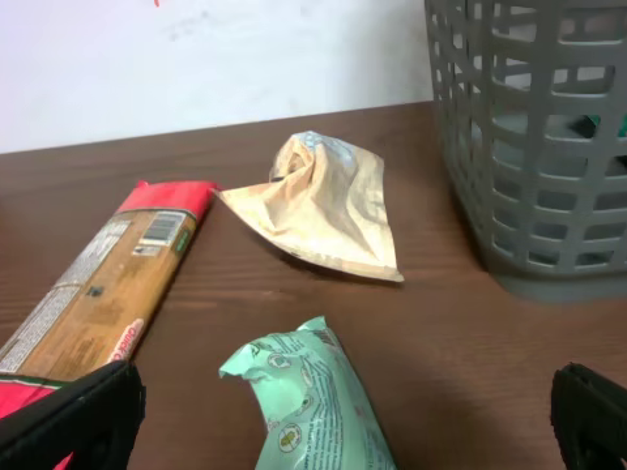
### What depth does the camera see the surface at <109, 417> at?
The surface at <109, 417> sits about 88 mm away.

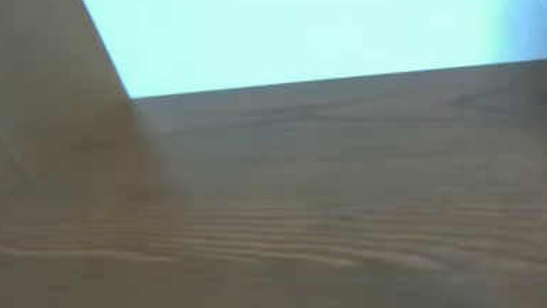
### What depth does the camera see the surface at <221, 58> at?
The surface at <221, 58> sits about 698 mm away.

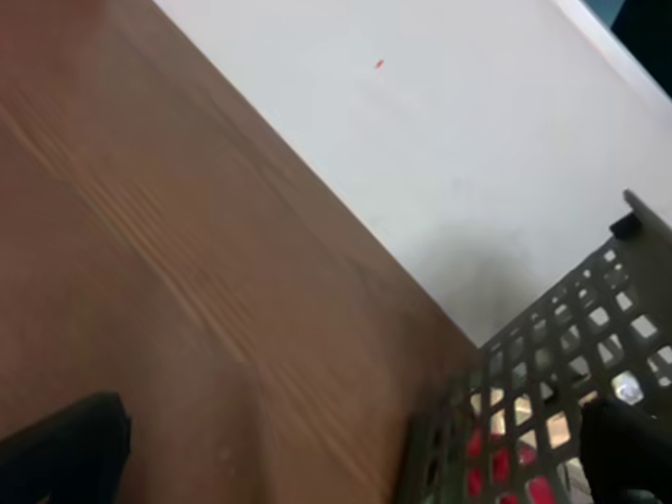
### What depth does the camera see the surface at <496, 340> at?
The surface at <496, 340> sits about 431 mm away.

